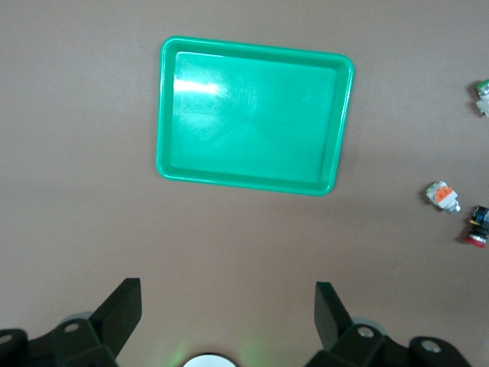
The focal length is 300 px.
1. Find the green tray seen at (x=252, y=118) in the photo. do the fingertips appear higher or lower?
In the photo, the fingertips appear lower than the green tray seen at (x=252, y=118).
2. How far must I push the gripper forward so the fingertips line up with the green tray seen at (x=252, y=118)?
403 millimeters more.
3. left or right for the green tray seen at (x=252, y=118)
The green tray seen at (x=252, y=118)? right.
